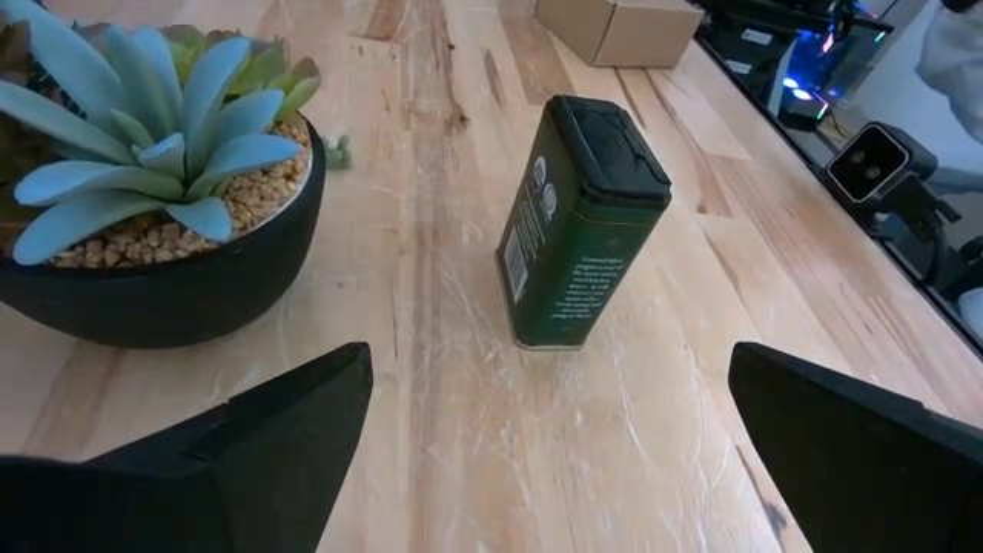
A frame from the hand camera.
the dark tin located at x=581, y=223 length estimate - 3.9 in
